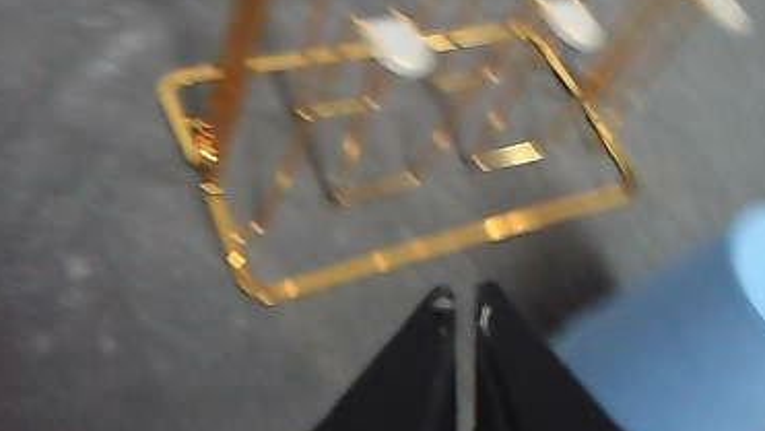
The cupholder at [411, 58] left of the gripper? Yes
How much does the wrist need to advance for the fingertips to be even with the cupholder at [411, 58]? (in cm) Around 20.6 centimetres forward.
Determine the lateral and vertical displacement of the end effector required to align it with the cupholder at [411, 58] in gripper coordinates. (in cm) The gripper should go 2.0 centimetres left and 3.4 centimetres down.
